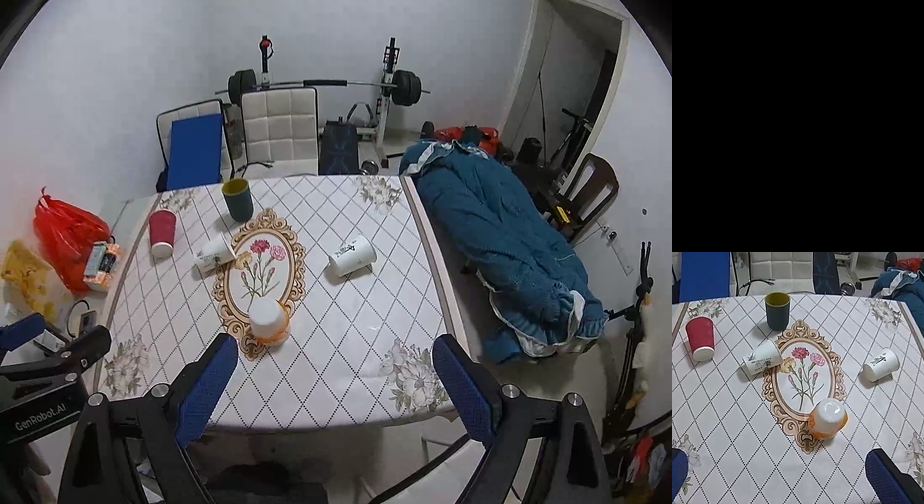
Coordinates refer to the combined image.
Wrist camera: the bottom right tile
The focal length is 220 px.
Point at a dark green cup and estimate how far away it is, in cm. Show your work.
Location: (777, 310)
Endpoints: (766, 312), (789, 312)
Size in the image = 789 - 766 = 23 px
Real size ≈ 6.6 cm
Distance from the camera = focal length · real size / size in the image = 220 · 6.6 / 23 = 63.1 cm
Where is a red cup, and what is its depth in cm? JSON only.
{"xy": [700, 338], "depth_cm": 57.1}
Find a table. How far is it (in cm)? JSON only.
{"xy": [737, 414], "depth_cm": 52.8}
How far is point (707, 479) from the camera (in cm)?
44.6
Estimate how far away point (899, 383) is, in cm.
55.9
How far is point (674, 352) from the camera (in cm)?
63.7
